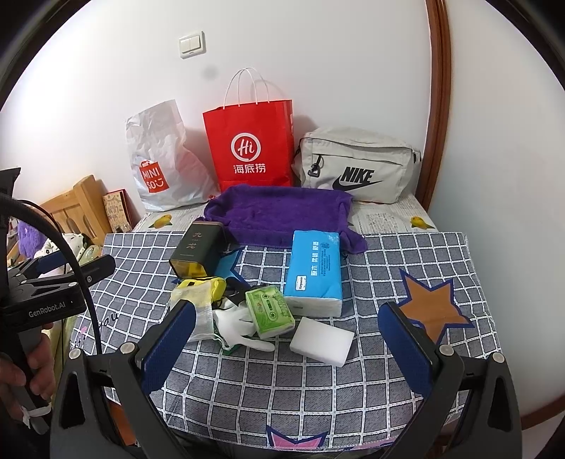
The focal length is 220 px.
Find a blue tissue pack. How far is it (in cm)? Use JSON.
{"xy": [313, 287], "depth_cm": 31.7}
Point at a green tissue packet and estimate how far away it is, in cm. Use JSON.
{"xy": [271, 316], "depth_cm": 28.8}
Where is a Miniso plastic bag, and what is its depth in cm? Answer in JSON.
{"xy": [171, 179], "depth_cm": 52.9}
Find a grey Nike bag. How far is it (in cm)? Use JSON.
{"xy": [367, 165], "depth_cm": 54.1}
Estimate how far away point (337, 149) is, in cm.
54.3
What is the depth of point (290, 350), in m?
0.297
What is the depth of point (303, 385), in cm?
25.4
